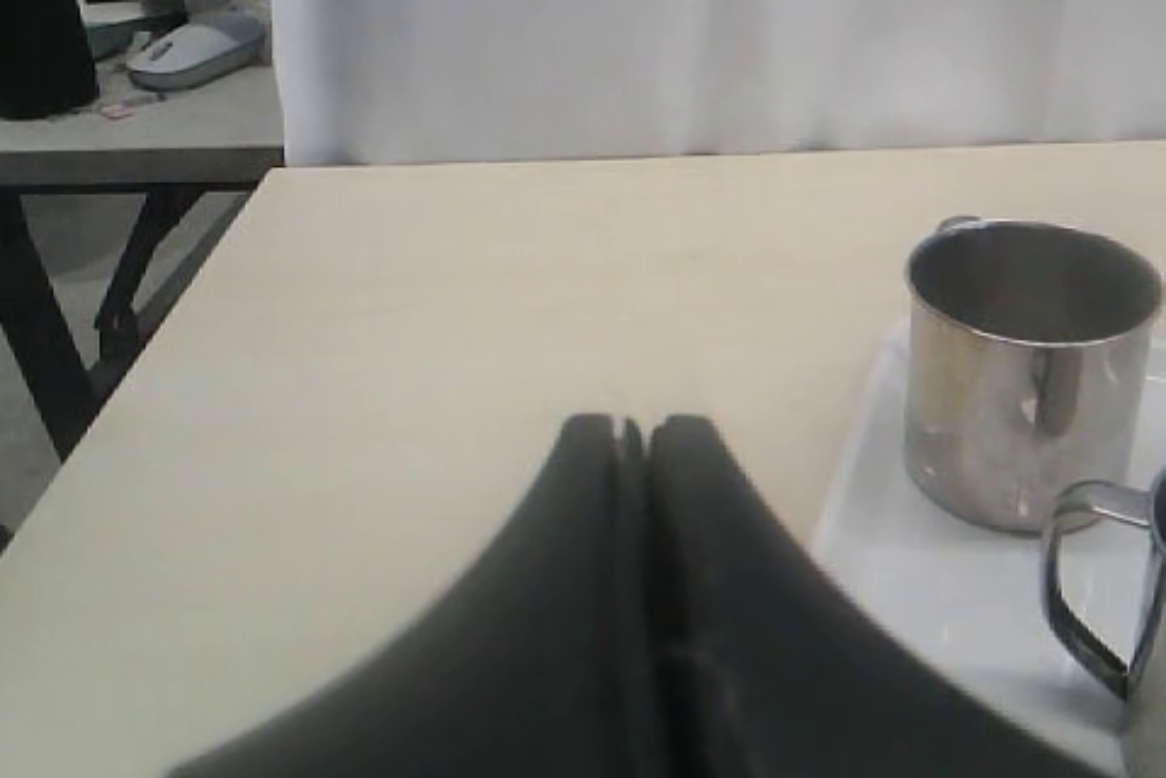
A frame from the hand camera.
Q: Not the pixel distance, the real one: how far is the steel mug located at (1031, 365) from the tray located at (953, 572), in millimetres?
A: 76 mm
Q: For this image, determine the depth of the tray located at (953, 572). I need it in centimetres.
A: 40.7 cm
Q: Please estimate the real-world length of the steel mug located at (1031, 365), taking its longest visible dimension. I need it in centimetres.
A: 11.1 cm
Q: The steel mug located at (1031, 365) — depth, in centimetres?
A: 39.0 cm
